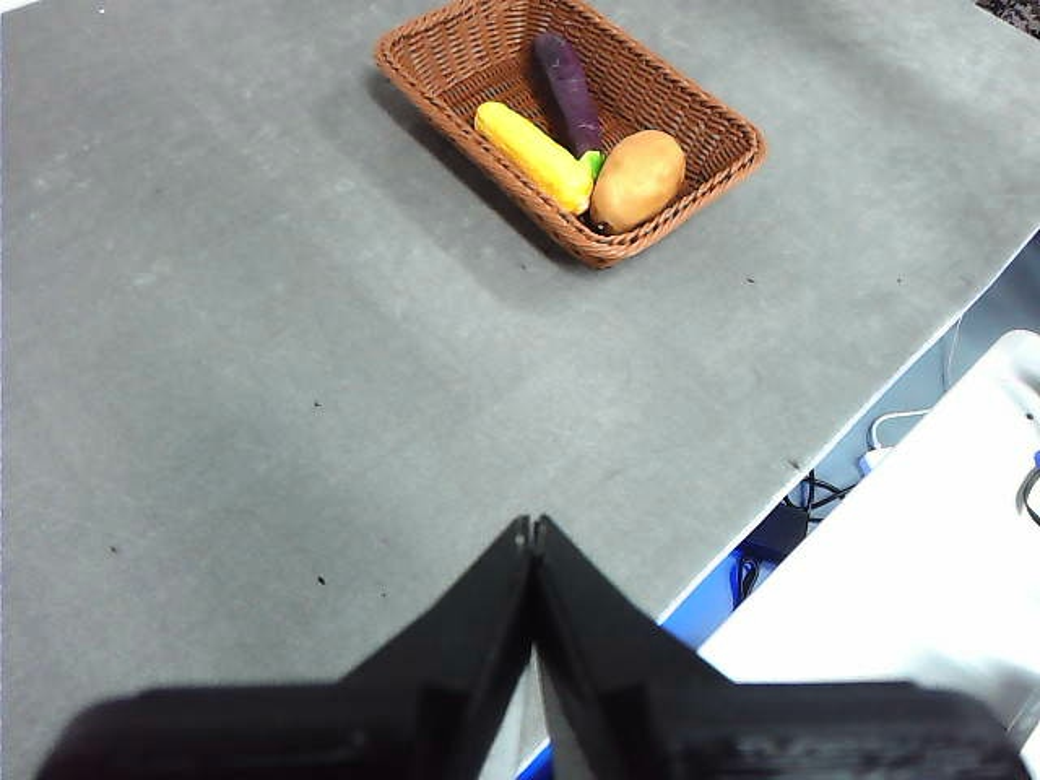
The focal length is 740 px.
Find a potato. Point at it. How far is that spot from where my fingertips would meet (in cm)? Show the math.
Where the fingertips would meet: pixel (531, 540), depth ≈ 13.3 cm
Potato: pixel (636, 177), depth ≈ 55.4 cm
Ahead = object depth - fingertip depth = 55.4 - 13.3 = 42.1 cm
Right of the fingertips ≈ 7.8 cm
Down from the fingertips ≈ -18.7 cm
Distance = √(ahead² + right² + down²) = √(42.1² + 7.8² + (-18.7)²) = 46.7 cm
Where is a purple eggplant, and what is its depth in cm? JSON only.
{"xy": [569, 91], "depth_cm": 62.2}
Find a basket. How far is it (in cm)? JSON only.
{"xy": [463, 57], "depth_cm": 65.7}
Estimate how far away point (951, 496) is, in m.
0.500
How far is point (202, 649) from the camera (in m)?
0.415
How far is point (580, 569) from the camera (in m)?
0.107
